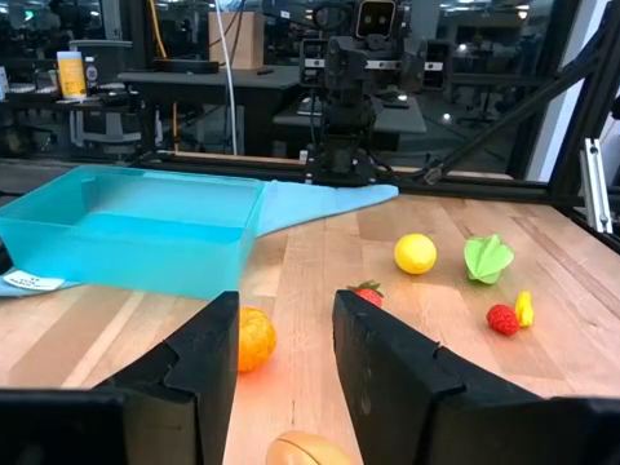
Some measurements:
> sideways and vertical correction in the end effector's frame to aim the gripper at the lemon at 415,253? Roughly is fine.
Aligning the claw with the lemon at 415,253 in the tool frame takes 16 centimetres right and 11 centimetres down.
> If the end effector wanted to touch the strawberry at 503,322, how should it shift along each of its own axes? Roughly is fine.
The fingertips need to go 21 centimetres right, 14 centimetres down and 22 centimetres forward.
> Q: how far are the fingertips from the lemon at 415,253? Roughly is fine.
I'd put it at 37 centimetres.
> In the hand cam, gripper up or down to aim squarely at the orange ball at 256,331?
Needs to go down.
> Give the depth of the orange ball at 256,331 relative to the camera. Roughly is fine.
Depth: 31 centimetres.
